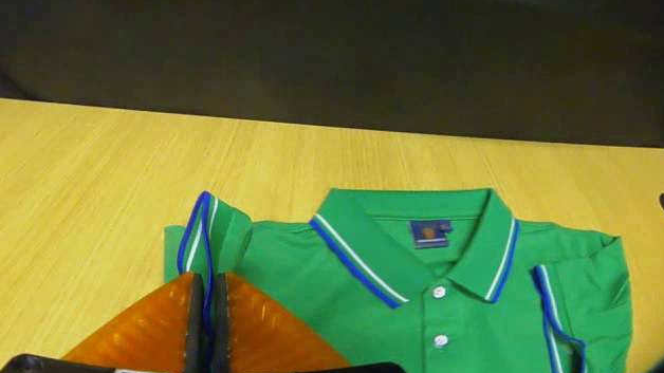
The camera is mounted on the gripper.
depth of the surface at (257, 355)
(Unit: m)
approx. 0.079 meters
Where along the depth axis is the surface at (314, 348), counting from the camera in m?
approx. 0.086 meters
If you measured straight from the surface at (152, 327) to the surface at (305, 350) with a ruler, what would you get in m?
approx. 0.046 meters
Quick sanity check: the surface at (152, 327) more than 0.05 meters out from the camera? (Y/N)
Y
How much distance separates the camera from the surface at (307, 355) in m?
approx. 0.081 meters
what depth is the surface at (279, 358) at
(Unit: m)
approx. 0.078 meters
